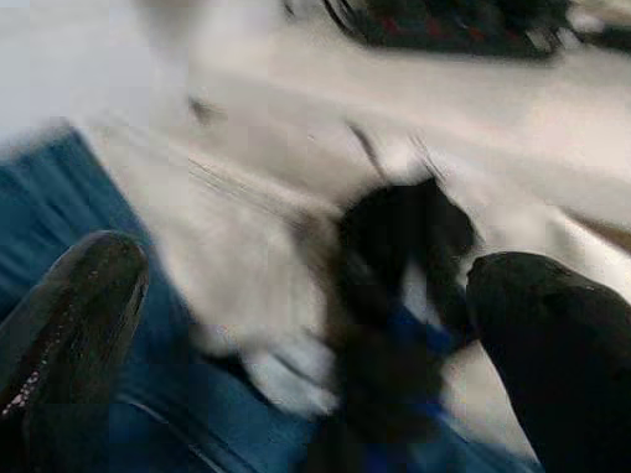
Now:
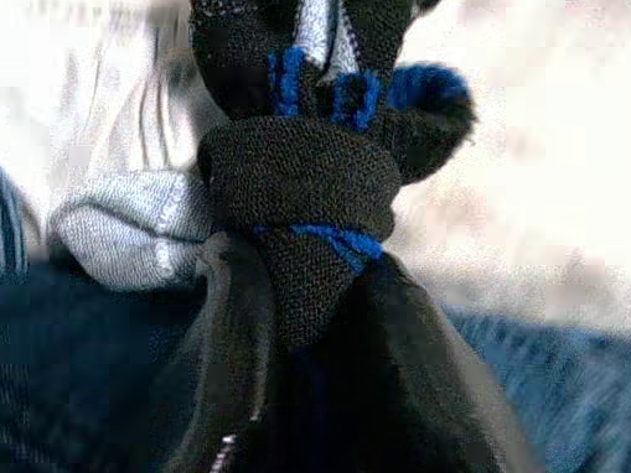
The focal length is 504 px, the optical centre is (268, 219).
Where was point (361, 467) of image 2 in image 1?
on the gripper
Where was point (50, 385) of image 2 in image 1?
[262, 462]
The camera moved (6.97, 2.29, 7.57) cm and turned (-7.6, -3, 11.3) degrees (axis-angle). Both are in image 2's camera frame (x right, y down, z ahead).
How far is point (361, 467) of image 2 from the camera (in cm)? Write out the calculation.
In image 1: it moves with the camera, so can't triangulate
Depth by eye ≈ 7.0 cm
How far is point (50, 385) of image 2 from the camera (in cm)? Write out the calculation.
In image 1: (262, 462)
Lens distortion: small
With the camera's turn undone = (262, 462) rotated by (7.6, 3, -11.3) degrees = (327, 379)
Disparity in x = 327 − 50 = 277 px
Pixels from centre = 327 − 268 = 59 px
Depth = (focal length × move right − pixels from centre × move ahead) / disparity = (504 × 6.97 − 59 × 7.57) / 277 = (3512.88 − 446.63) / 277 = 3066.25 / 277 = 11.1 cm
